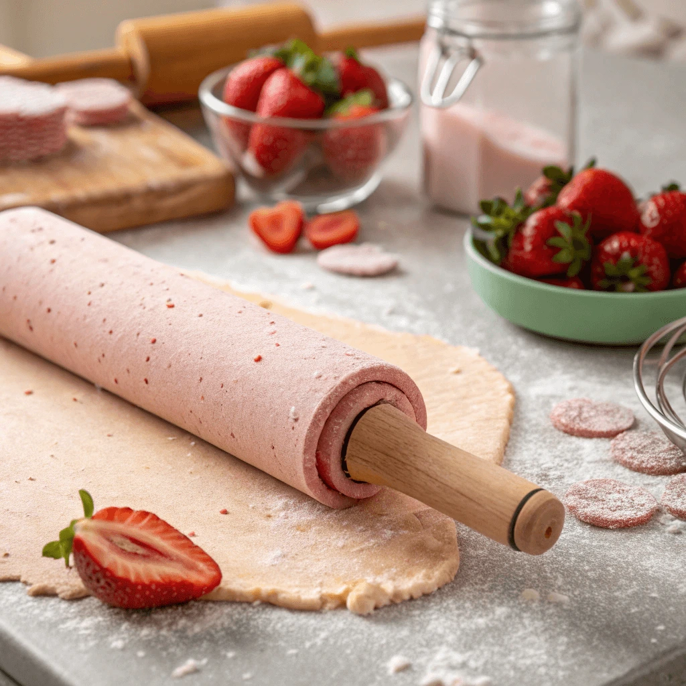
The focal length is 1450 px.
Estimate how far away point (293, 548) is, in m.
0.50
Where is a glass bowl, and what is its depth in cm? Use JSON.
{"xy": [307, 147], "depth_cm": 76.0}
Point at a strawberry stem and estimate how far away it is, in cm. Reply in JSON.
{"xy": [68, 533], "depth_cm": 46.2}
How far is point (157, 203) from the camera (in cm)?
78.2
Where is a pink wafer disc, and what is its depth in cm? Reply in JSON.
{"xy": [609, 504], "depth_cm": 52.0}
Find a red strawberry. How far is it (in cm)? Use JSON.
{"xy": [134, 558], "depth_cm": 46.3}
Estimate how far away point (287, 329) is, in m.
0.55
